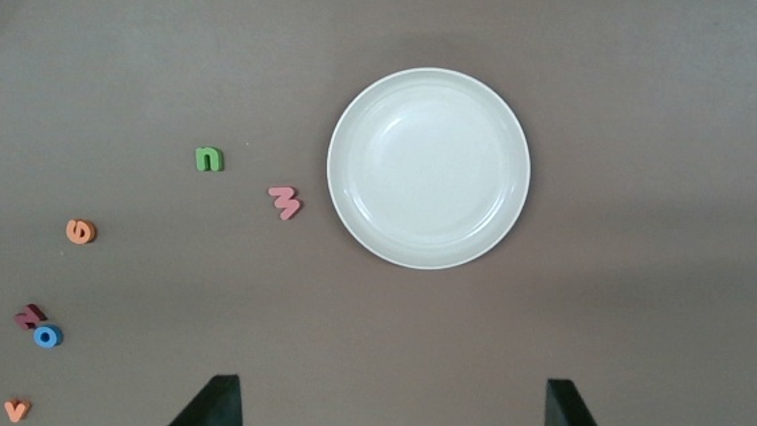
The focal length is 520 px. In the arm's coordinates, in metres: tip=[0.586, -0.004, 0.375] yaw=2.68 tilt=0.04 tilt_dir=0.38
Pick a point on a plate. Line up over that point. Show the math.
Plate: pixel (426, 153)
Where the gripper would land: (428, 205)
Error right in the picture ~ -0.002 m
Error up in the picture ~ 0.054 m
Picture right, in the arm's axes = (cos(yaw), sin(yaw)) = (cos(2.68), sin(2.68)) = (-0.895, 0.445)
Picture up, in the arm's axes = (-sin(yaw), cos(yaw)) = (-0.445, -0.895)
Move = error right * picture right + error up * picture up = -0.002 * (-0.895, 0.445) + 0.054 * (-0.445, -0.895) = (-0.022, -0.049) m
Goal = tip + move = (0.586, -0.004) + (-0.022, -0.049) = (0.564, -0.053) m
Distance to move = sqrt((-0.022)**2 + (-0.049)**2) = 0.054 m
Lined up already (within 0.02 m)? 0.054 >= 0.02, so no
